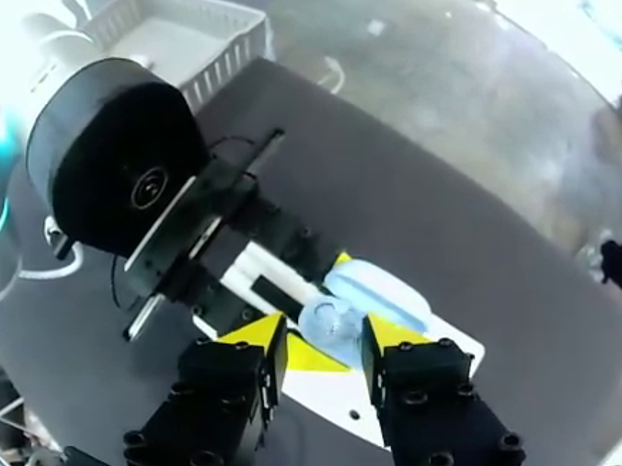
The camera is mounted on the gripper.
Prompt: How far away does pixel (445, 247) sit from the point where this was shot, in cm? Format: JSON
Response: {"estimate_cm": 33.6}

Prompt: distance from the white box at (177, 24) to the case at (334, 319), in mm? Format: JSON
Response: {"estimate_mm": 579}

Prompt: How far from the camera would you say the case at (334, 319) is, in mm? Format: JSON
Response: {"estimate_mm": 123}

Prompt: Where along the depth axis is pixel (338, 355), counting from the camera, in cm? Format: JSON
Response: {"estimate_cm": 12.2}

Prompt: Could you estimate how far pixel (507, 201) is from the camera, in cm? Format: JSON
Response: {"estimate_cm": 113.7}

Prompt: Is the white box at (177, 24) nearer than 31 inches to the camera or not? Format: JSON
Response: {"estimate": true}

